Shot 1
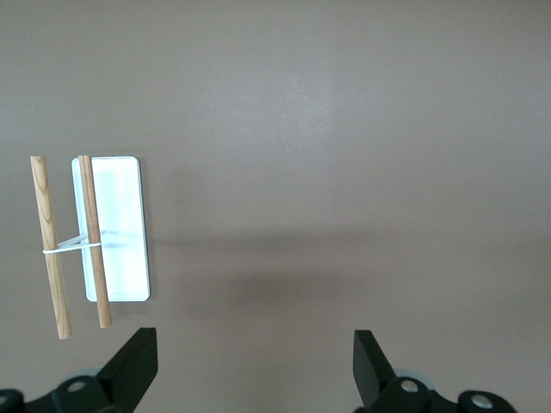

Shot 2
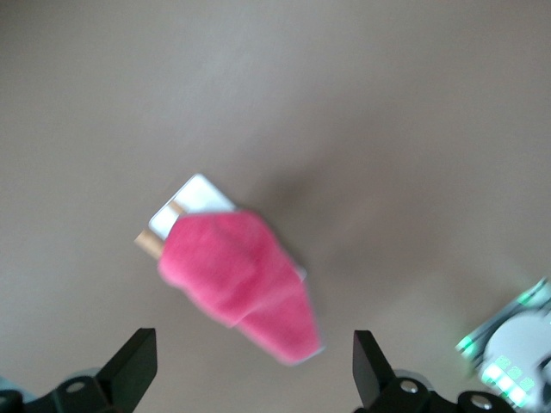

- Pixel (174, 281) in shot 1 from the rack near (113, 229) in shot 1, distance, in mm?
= 131
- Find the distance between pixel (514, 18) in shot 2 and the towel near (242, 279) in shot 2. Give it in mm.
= 519
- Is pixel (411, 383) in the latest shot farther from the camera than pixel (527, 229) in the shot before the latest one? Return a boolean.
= False
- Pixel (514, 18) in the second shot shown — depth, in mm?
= 466
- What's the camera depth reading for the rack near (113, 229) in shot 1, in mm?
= 538
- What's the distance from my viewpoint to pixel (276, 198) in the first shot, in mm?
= 532
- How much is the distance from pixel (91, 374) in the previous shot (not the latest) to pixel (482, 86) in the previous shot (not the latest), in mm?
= 802
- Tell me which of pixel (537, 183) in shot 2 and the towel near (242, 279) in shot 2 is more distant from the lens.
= pixel (537, 183) in shot 2
